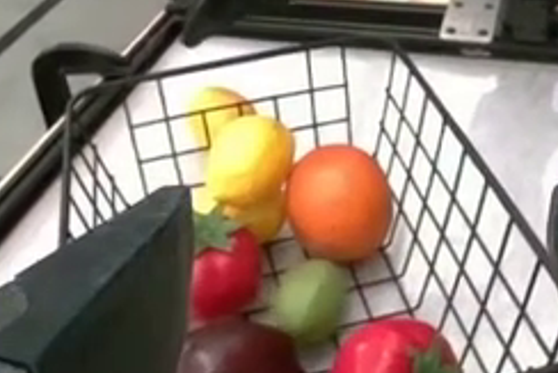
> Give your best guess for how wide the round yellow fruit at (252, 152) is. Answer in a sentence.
The span of the round yellow fruit at (252, 152) from edge to edge is 2.1 inches.
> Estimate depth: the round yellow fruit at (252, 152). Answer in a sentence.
The camera's distance to the round yellow fruit at (252, 152) comes out to 18.9 inches.
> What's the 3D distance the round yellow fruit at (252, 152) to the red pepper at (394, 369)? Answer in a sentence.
A string stretched from the round yellow fruit at (252, 152) to the red pepper at (394, 369) would measure 6.8 inches.
